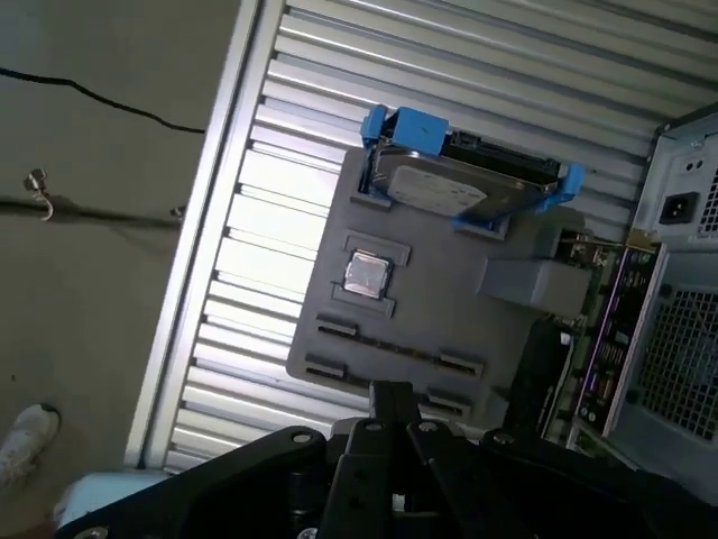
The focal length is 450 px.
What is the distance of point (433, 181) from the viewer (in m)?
0.276

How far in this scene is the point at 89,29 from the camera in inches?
45.19

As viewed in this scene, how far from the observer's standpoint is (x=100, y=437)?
3.967ft

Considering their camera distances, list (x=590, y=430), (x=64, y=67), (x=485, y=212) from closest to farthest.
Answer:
1. (x=485, y=212)
2. (x=590, y=430)
3. (x=64, y=67)

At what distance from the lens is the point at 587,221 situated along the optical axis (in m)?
0.390

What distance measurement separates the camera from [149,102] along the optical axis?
115.9 centimetres

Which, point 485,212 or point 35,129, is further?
point 35,129

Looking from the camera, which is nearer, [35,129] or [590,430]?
[590,430]

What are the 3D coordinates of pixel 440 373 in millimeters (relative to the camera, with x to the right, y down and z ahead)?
(70, 86, 385)

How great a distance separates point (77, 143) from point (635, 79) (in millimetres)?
1271

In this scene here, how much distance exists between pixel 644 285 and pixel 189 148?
112.0 centimetres

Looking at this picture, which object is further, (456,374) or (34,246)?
(34,246)

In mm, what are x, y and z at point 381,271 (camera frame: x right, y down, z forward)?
(18, -3, 372)

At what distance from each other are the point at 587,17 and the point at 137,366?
1242mm

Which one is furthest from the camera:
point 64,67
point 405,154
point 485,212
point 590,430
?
point 64,67

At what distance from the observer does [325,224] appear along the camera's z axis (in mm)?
381

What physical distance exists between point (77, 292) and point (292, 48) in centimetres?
109.4

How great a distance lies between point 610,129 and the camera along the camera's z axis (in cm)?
38.6

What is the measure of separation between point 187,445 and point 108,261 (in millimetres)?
962

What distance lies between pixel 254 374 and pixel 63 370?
1.086 meters

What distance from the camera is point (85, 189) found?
1.168 metres

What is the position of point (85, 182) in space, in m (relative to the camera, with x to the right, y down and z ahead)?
(-0.729, -0.245, 1.167)

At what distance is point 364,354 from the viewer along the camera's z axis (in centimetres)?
38.3
